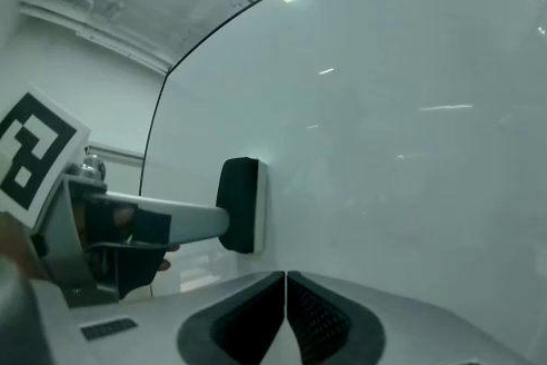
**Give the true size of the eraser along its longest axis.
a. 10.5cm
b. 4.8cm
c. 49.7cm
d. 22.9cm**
a.

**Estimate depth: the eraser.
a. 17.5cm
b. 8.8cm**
a.

